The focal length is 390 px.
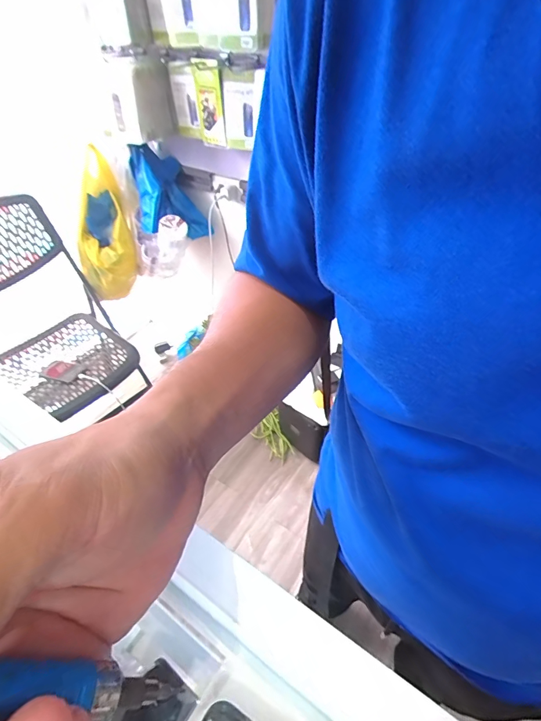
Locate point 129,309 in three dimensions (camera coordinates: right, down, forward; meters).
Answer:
(-0.552, -0.202, 1.517)

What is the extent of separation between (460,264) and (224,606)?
0.634 feet

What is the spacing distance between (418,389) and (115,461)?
0.417 feet

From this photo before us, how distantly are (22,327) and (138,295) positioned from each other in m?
0.410

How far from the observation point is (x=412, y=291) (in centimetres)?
16.1

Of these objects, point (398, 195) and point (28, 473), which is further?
point (398, 195)

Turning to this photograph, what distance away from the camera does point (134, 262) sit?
4.087 feet

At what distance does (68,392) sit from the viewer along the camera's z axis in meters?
1.072

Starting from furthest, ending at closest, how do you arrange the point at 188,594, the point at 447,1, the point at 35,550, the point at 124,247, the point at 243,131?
the point at 124,247, the point at 243,131, the point at 188,594, the point at 447,1, the point at 35,550

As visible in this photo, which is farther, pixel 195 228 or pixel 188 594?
pixel 195 228

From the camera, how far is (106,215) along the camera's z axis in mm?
1202

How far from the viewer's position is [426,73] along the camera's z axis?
141 millimetres

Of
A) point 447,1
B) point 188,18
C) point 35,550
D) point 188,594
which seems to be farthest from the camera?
point 188,18

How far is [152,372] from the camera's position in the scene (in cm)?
174.3

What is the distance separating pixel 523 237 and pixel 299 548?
4.071 ft

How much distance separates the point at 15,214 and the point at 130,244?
303 millimetres

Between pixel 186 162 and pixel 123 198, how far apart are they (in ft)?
0.742

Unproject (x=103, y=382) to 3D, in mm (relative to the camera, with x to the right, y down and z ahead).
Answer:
(-488, 63, 1126)

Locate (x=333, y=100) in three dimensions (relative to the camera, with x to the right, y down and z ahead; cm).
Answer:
(2.8, -11.7, 17.4)

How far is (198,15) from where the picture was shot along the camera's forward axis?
2.668 feet

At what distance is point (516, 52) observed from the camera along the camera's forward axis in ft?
0.392

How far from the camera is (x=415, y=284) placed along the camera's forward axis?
0.521 feet

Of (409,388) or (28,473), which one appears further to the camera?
(409,388)
